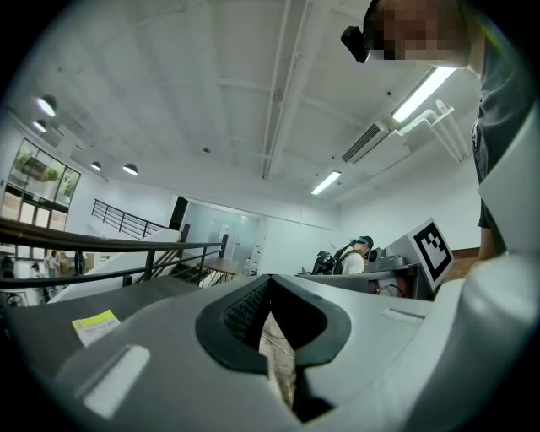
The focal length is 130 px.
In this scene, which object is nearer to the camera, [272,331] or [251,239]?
[272,331]

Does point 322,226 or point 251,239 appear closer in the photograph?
point 322,226

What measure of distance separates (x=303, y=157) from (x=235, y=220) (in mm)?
3791

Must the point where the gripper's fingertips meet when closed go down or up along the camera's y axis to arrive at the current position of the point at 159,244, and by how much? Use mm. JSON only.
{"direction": "down", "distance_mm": 236}

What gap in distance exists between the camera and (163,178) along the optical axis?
381.9 centimetres

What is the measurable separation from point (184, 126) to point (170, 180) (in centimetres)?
214.2

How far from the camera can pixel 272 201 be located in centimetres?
417.8

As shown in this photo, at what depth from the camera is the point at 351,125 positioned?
1.76 m

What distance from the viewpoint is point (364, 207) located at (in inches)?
124.46

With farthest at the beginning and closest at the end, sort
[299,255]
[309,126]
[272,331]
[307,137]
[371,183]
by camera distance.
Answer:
[299,255], [371,183], [307,137], [309,126], [272,331]

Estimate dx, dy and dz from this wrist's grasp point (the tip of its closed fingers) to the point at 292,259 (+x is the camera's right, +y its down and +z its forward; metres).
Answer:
(0.754, 1.461, 3.893)

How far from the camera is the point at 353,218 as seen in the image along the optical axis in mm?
3503

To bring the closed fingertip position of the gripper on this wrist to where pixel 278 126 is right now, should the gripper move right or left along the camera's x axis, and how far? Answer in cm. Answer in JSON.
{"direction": "right", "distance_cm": 15.8}

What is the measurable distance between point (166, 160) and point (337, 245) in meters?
6.97

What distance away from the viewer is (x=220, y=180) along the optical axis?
4088 mm

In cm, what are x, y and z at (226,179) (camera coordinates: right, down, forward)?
(-144.0, -115.7, 411.6)

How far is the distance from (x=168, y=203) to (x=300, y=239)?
4.83 meters

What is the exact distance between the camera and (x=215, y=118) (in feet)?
7.55

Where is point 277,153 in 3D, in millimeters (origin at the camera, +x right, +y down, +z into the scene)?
(195, -1446, 2924)

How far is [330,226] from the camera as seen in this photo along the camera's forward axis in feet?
13.82

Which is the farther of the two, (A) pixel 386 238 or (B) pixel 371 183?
(B) pixel 371 183

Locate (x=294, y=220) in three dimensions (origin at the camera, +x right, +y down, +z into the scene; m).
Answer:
(0.850, 0.239, 4.145)

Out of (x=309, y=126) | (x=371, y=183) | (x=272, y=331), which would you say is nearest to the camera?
(x=272, y=331)

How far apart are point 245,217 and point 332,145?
4304 millimetres

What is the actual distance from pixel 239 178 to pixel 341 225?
3822 millimetres

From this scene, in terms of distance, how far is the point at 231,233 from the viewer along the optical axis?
5374 millimetres

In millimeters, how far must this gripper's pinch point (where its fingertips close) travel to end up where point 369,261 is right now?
136
